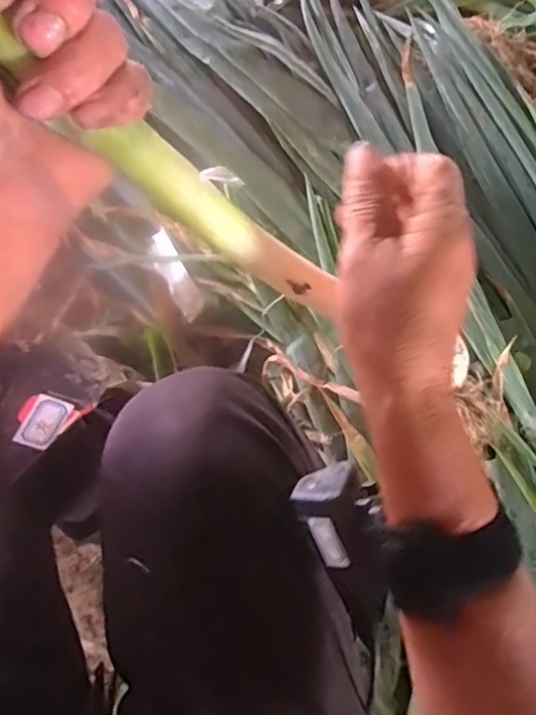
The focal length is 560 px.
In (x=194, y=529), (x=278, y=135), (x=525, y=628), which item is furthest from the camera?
(x=278, y=135)

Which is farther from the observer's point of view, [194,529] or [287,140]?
[287,140]

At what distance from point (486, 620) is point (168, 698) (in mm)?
173

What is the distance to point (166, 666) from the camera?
0.32 metres

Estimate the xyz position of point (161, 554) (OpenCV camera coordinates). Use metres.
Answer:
(-0.053, 0.099, 0.318)

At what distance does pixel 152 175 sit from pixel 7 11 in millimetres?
69

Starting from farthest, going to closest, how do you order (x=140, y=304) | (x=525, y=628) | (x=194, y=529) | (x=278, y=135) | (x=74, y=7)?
(x=140, y=304) → (x=278, y=135) → (x=194, y=529) → (x=525, y=628) → (x=74, y=7)

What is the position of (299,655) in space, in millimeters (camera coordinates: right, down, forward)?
(18, 149, 312)

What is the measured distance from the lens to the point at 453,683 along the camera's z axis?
0.23 m

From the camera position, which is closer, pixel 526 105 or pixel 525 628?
pixel 525 628

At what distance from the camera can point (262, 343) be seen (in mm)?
719

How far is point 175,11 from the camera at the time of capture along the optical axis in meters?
0.66

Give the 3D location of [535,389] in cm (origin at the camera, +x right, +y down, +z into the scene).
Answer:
(30.8, 3.5, 62.8)

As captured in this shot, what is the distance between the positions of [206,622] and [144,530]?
0.06m

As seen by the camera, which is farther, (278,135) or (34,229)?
(278,135)

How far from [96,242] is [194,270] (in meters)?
0.14

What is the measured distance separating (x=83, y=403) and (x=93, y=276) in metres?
0.53

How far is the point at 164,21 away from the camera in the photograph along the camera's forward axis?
659mm

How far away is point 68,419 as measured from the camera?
251mm

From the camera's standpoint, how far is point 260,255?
0.830 feet

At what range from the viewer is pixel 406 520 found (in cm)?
23.6

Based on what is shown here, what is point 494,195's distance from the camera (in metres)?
0.65

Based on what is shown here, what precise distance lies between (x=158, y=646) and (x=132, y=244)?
51.2 cm
